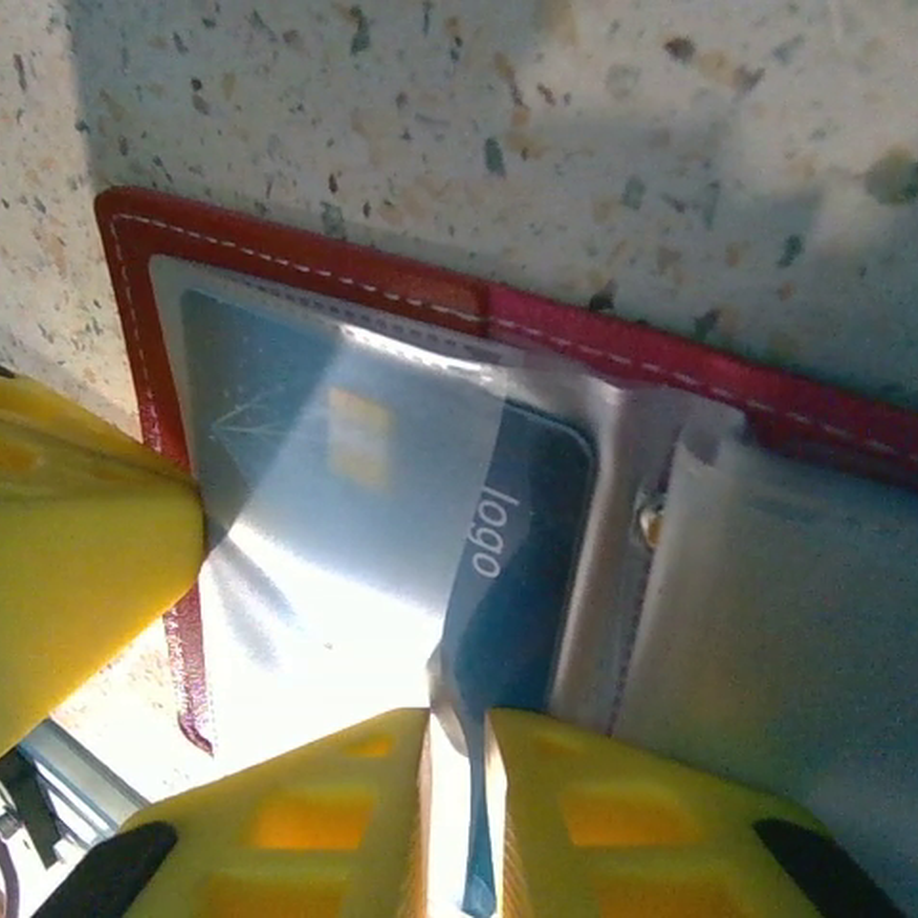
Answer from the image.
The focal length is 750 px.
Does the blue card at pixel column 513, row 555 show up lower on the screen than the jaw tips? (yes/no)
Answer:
No.
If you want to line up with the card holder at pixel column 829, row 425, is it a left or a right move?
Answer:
Right.
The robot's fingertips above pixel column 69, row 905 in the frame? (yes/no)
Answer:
Yes.
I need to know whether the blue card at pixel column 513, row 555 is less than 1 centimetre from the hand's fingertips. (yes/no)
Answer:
No.
